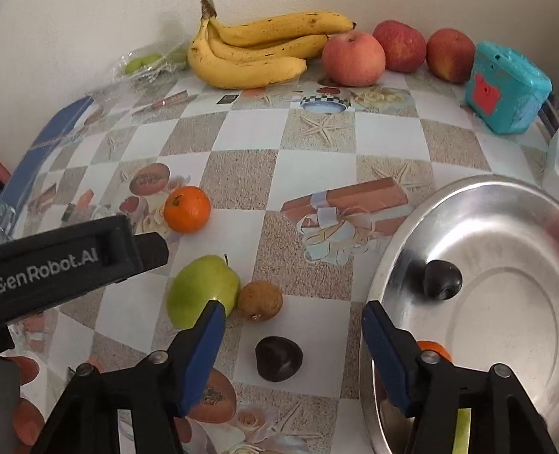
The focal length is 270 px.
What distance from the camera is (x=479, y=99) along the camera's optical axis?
0.202 m

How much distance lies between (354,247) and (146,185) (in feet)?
0.660

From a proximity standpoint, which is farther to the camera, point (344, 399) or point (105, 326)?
point (105, 326)

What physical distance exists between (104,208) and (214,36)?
0.265m

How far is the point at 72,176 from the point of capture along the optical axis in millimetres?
282

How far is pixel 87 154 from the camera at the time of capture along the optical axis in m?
0.296

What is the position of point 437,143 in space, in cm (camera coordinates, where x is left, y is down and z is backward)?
(-14.3, -7.8, -20.3)

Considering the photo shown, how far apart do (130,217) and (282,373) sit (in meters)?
0.192

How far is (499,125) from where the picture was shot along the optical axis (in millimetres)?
192

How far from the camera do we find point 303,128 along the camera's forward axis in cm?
23.2

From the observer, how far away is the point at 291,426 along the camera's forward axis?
122mm

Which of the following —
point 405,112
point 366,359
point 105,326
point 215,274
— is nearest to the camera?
point 366,359

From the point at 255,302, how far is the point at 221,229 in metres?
0.074

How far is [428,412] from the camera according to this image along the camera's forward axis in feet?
0.155

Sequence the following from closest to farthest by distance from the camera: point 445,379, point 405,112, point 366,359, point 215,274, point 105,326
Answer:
point 445,379, point 366,359, point 215,274, point 105,326, point 405,112

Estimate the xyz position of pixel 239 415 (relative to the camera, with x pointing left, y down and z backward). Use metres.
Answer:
(0.026, 0.113, -0.129)

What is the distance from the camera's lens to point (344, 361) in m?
0.137

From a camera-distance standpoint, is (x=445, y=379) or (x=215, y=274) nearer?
(x=445, y=379)

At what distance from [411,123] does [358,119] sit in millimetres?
52

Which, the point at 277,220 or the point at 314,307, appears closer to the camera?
the point at 314,307

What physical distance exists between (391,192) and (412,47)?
0.210 metres

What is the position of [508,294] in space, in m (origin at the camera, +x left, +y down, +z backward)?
(-0.162, 0.046, -0.131)

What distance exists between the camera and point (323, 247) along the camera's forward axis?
6.86 inches
